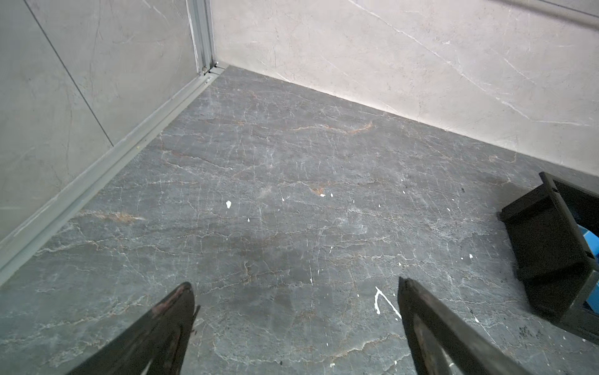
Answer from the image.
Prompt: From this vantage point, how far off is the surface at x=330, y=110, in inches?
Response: roughly 17.4 in

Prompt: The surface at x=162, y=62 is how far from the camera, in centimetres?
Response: roughly 40.8 cm

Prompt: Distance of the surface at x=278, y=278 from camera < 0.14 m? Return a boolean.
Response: false

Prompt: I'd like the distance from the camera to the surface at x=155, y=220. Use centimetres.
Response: roughly 24.3 cm

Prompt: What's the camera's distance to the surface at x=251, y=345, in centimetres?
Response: roughly 19.0 cm

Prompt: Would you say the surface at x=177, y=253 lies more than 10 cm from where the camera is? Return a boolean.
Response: true

